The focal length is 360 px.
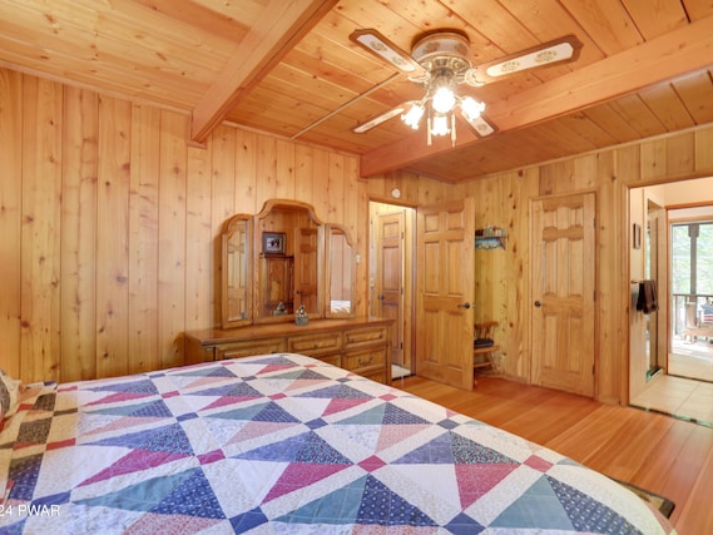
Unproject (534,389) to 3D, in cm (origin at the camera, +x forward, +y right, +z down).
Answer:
(382, 193, 132)

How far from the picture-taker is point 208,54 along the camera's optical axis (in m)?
2.05

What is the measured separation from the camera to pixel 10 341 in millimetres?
2154

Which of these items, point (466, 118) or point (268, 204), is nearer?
point (466, 118)

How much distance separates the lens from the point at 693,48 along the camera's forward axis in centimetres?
168

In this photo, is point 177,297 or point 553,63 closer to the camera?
point 553,63

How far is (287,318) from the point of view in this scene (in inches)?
124

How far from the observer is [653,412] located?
10.1ft

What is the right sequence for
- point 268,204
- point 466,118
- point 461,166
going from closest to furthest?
1. point 466,118
2. point 268,204
3. point 461,166

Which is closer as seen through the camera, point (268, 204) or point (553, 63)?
point (553, 63)

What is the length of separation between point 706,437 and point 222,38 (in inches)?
166

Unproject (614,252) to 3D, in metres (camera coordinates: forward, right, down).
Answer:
(3.37, 2.49, -0.14)

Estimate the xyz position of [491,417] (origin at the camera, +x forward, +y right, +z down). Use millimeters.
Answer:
(3045, 1170, 1294)

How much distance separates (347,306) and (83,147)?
7.70 ft

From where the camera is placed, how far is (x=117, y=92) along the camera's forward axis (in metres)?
2.45

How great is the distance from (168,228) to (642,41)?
312cm

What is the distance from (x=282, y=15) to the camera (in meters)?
1.59

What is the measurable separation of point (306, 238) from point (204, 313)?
1074 mm

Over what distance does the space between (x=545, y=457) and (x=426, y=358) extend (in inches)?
130

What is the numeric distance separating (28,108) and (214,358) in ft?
6.13

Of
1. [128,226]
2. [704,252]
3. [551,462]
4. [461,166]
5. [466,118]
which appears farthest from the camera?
[704,252]

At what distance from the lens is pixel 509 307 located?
421 centimetres

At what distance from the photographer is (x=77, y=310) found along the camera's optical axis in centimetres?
234
